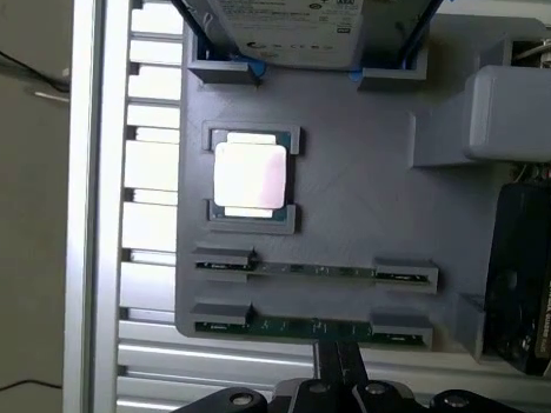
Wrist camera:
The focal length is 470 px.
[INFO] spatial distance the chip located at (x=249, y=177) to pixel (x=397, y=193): 9 cm
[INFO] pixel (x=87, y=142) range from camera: 30 cm
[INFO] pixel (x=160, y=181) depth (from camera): 30 cm
